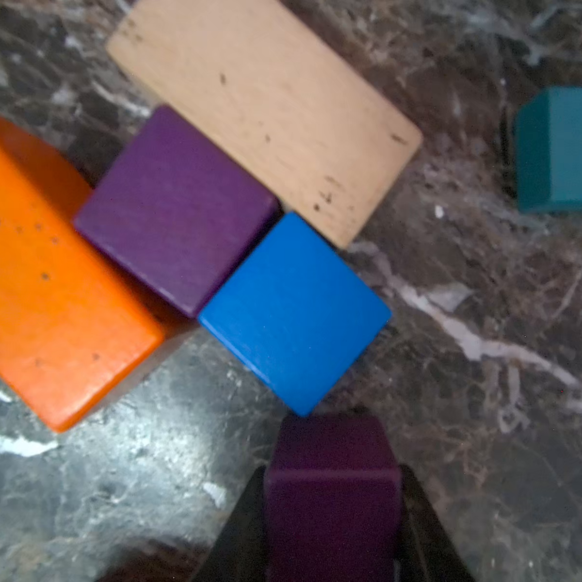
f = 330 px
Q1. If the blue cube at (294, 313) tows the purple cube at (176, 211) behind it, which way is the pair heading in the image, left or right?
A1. Right.

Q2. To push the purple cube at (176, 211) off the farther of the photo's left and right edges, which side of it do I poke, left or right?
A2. Left.

